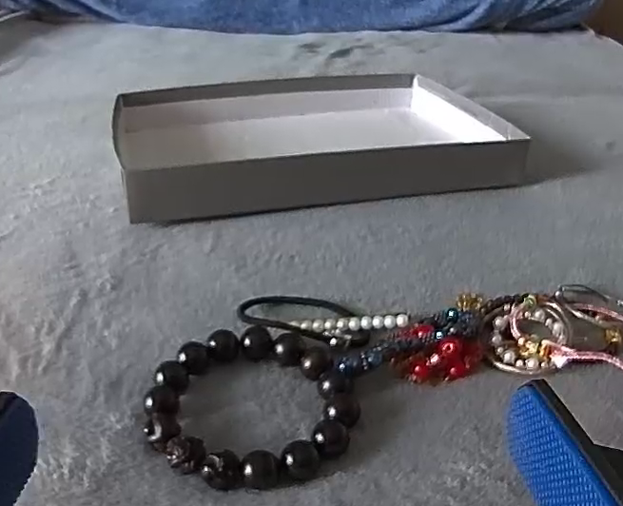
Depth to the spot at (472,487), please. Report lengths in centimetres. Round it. 19 centimetres
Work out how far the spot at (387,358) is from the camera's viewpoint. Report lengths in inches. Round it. 10 inches
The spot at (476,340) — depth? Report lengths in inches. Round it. 10 inches
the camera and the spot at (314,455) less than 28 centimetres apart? Yep
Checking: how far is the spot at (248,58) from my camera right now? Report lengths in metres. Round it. 0.74 metres
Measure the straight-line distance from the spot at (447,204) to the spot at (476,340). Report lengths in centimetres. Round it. 15 centimetres
